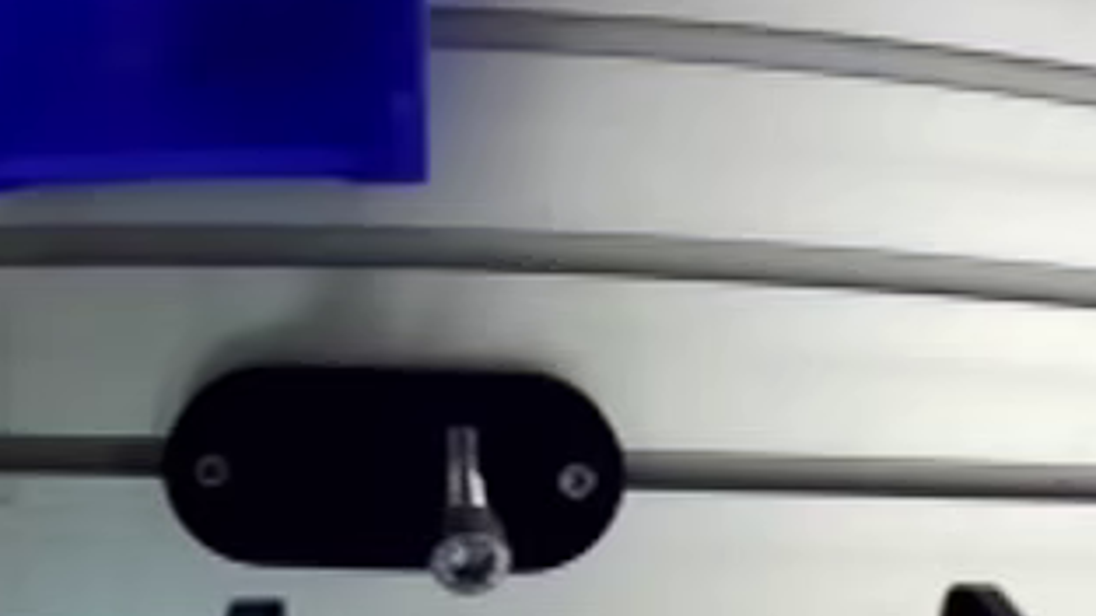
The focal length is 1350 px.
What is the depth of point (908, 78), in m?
0.289
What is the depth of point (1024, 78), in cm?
29.1
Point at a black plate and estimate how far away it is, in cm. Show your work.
Pixel: (288, 467)
Opposite edges: (162, 469), (621, 469)
Span in pixels = 621 - 162 = 459 px
Physical span: about 10.4 cm
Distance = focal length * physical span / span in pixels = 1350 * 10.4 / 459 = 30.6 cm
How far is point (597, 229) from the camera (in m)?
0.296
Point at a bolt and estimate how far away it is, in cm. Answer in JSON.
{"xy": [460, 509], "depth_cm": 26.9}
